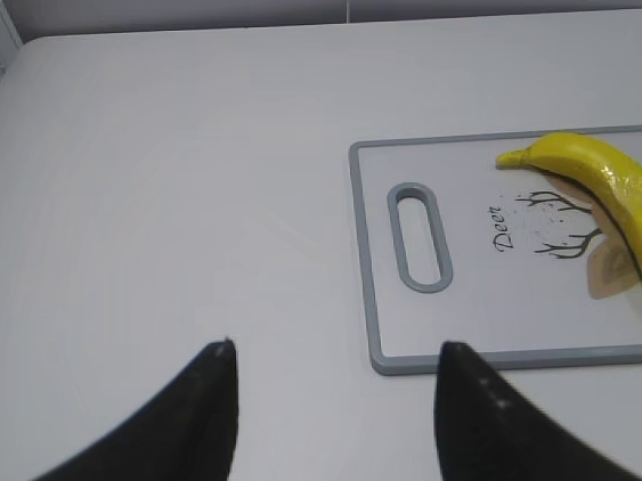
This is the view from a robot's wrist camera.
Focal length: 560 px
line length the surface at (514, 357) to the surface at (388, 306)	9.0cm
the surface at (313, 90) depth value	58.7cm
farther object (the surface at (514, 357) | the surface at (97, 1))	the surface at (97, 1)
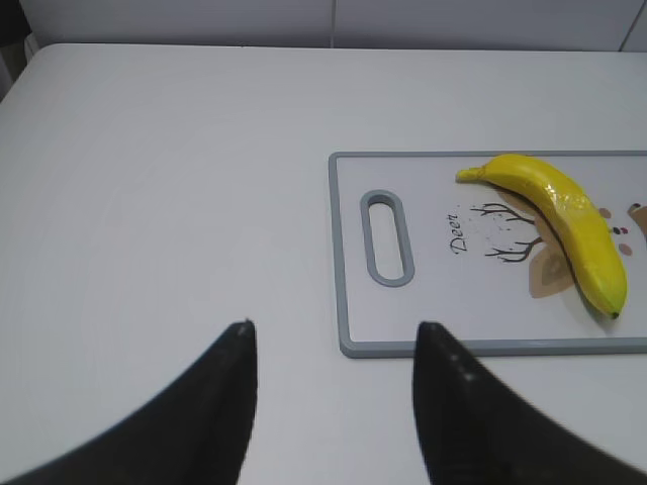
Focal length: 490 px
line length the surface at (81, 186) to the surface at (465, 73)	47.3cm
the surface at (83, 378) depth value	35.8cm
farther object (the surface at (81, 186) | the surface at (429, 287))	the surface at (81, 186)
